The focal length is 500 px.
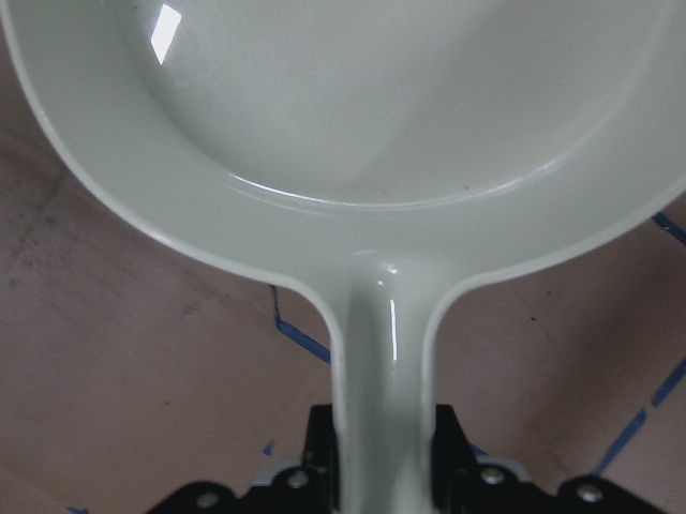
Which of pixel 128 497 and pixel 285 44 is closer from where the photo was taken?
pixel 285 44

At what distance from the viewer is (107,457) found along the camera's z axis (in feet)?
1.376

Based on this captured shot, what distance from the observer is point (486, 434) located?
16.26 inches

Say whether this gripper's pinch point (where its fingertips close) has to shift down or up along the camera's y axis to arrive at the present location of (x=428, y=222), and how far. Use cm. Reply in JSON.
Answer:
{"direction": "up", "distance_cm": 7.0}

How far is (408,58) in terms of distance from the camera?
0.183 m

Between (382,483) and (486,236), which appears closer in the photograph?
(382,483)

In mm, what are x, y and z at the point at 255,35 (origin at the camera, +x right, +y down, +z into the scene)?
(-33, -82, 183)

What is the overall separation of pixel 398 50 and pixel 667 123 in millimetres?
92

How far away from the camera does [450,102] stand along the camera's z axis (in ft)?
0.611

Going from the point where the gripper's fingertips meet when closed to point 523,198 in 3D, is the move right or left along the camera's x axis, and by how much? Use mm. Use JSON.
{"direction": "right", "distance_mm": 51}

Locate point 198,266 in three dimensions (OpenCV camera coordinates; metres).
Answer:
(-0.115, 0.007, 0.391)

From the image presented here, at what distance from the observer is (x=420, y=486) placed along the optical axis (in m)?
0.137

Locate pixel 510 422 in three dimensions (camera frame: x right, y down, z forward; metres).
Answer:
(0.137, 0.137, 0.411)

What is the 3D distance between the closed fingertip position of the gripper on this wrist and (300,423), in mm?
272

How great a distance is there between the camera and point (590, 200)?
6.09 inches

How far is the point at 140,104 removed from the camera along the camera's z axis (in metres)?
0.180

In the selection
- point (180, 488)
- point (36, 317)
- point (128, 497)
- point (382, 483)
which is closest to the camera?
point (180, 488)

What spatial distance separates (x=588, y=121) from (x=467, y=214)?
0.054 m

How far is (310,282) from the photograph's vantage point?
15.2 cm

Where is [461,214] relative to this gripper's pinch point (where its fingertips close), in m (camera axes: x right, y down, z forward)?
(0.031, -0.073, 0.022)

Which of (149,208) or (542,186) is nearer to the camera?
(149,208)

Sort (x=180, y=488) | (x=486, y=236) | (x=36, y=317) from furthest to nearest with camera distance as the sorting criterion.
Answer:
(x=36, y=317), (x=486, y=236), (x=180, y=488)

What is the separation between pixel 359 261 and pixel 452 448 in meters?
0.064

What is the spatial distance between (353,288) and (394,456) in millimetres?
51

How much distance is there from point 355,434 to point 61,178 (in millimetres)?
341

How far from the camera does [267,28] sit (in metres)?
0.182

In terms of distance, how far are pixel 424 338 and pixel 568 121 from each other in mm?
100
